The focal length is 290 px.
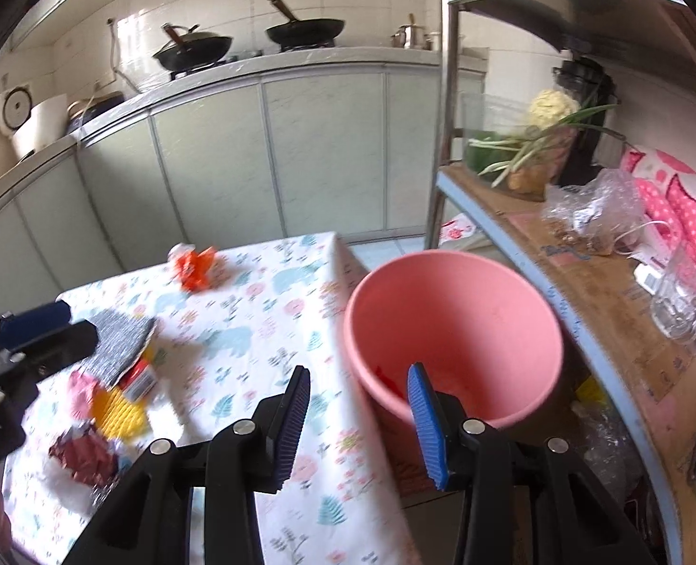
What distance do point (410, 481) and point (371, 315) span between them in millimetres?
259

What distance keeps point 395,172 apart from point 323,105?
0.36 metres

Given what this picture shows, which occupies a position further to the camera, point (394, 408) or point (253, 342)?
point (253, 342)

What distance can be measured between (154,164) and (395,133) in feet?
2.82

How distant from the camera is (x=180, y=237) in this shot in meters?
1.02

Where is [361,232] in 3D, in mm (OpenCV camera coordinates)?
(55, -204, 1180)

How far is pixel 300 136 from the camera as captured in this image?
34.67 inches

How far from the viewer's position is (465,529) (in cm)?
3.9

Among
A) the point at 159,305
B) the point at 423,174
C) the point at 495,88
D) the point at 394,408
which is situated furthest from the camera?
the point at 423,174

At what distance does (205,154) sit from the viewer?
2.774 feet

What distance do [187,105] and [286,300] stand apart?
849 mm

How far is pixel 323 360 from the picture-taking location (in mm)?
252

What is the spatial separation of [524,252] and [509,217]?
0.07 meters

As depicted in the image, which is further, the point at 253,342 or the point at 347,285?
the point at 347,285

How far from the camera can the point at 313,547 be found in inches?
5.28

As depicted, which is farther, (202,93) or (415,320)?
(202,93)

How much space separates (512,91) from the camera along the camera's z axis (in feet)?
2.25

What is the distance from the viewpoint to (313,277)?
332 mm

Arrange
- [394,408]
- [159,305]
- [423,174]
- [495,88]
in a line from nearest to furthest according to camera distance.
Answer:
[394,408], [159,305], [495,88], [423,174]

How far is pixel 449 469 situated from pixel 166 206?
3.829ft

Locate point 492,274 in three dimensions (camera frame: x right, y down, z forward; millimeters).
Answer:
(178, -12, 331)

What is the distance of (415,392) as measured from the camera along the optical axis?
0.10 m

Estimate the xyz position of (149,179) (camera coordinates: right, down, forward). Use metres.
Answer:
(-0.721, -0.382, 0.836)
